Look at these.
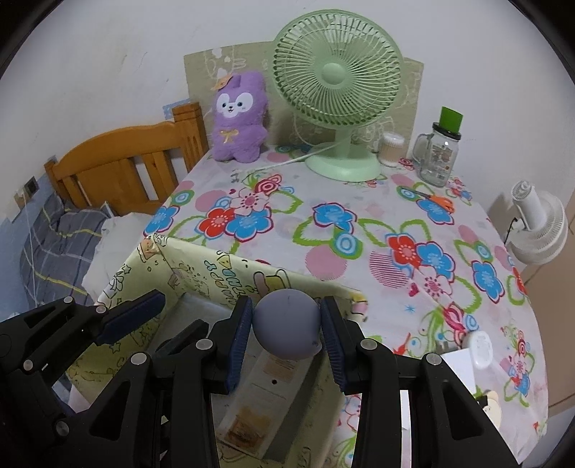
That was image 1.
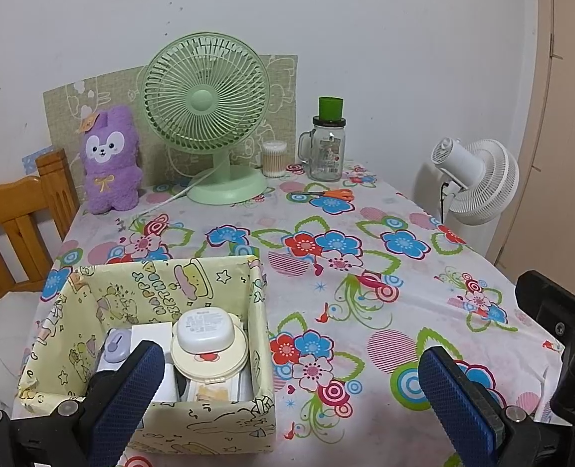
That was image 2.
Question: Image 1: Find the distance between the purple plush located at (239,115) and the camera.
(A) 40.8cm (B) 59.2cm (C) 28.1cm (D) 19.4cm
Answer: A

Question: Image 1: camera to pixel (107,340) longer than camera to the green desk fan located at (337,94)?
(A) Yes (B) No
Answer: B

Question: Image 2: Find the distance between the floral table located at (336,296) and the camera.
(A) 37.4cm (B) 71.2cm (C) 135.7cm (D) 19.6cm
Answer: A

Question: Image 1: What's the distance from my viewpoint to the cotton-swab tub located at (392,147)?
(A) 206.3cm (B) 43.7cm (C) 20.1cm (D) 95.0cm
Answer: B

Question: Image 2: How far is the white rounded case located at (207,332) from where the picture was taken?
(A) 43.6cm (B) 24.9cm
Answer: B

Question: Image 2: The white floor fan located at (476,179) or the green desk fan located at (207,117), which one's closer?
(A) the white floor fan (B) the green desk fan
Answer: B

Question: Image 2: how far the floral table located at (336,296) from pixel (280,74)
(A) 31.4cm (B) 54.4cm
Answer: B

